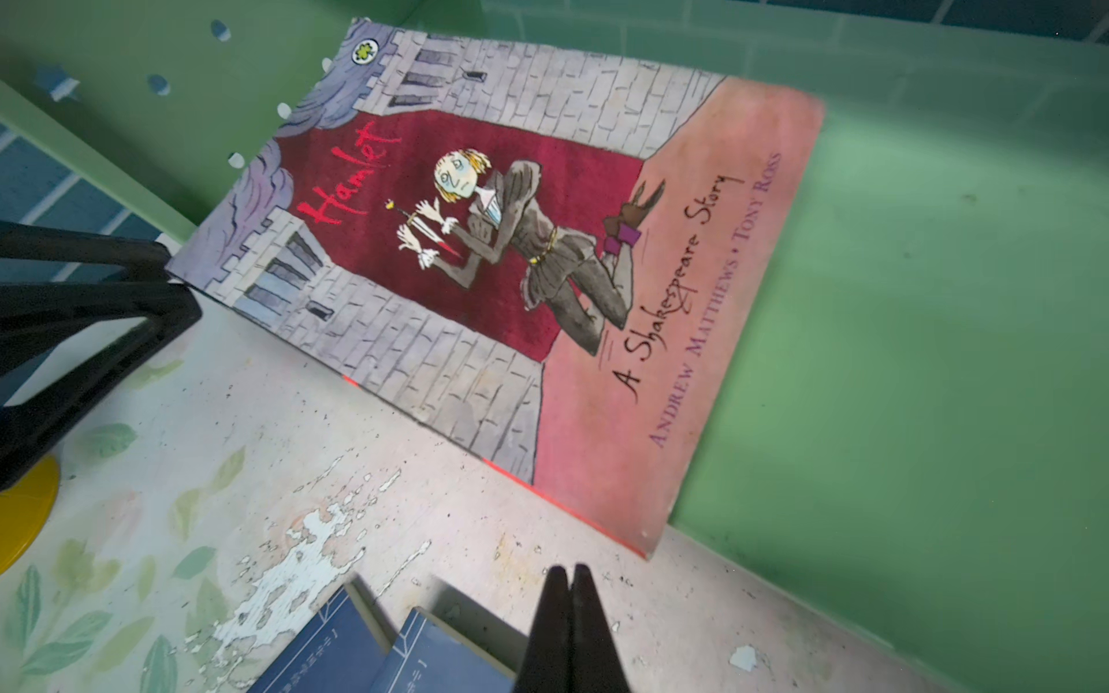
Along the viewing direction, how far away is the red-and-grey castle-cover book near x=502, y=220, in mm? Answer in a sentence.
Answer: The camera sees the red-and-grey castle-cover book near x=502, y=220 at a depth of 128 millimeters.
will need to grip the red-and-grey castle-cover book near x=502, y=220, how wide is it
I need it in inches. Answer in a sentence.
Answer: From the image, the width of the red-and-grey castle-cover book near x=502, y=220 is estimated at 5.1 inches.
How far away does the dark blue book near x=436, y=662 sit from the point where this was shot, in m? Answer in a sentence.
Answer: The dark blue book near x=436, y=662 sits 0.186 meters from the camera.
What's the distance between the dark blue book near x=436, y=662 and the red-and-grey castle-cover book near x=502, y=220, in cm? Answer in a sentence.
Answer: The dark blue book near x=436, y=662 and the red-and-grey castle-cover book near x=502, y=220 are 19.1 centimeters apart.
